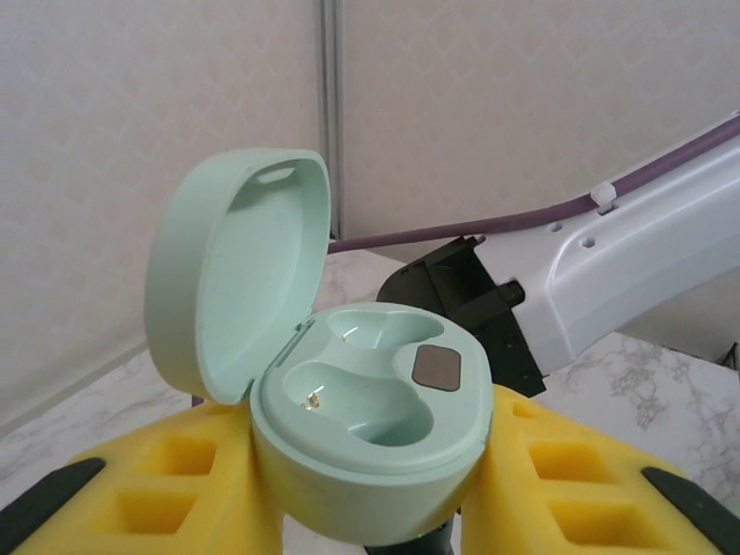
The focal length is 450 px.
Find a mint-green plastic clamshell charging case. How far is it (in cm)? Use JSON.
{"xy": [347, 394], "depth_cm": 7.9}
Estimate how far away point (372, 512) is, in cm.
6.2
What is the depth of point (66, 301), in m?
0.549
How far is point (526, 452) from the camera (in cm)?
6.4
